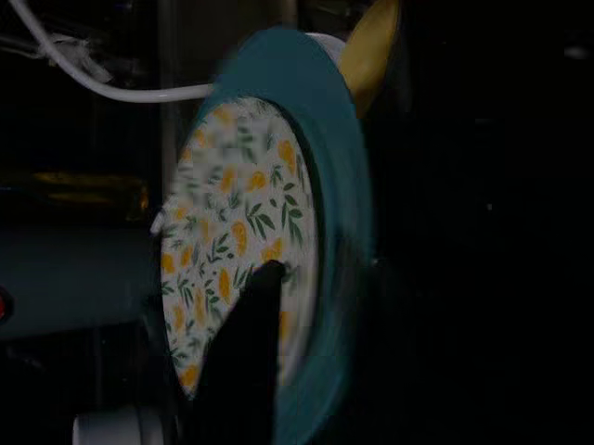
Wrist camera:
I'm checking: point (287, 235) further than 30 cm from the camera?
no

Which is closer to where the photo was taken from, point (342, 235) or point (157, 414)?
point (342, 235)

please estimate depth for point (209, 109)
approximately 22.5 cm

